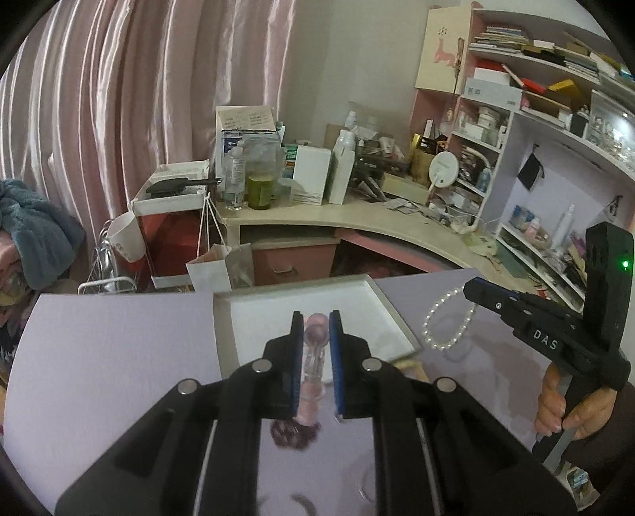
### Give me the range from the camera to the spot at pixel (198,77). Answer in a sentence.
The spot at pixel (198,77) is at a depth of 644 millimeters.

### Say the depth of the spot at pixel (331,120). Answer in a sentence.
The camera's distance to the spot at pixel (331,120) comes out to 965 millimeters.

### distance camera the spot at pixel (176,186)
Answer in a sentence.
The distance between the lens and the spot at pixel (176,186) is 571 millimeters.

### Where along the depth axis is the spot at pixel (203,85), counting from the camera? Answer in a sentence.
In camera coordinates, the spot at pixel (203,85) has a depth of 674 millimeters.

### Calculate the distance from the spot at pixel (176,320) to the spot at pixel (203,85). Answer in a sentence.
The actual distance between the spot at pixel (176,320) and the spot at pixel (203,85) is close to 853 millimeters.

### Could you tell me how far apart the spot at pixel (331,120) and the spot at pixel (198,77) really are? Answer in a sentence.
The spot at pixel (331,120) and the spot at pixel (198,77) are 605 millimeters apart.

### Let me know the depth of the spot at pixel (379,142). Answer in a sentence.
The depth of the spot at pixel (379,142) is 976 millimeters.

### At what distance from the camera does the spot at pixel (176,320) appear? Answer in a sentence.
From where the picture was taken, the spot at pixel (176,320) is about 345 millimeters away.

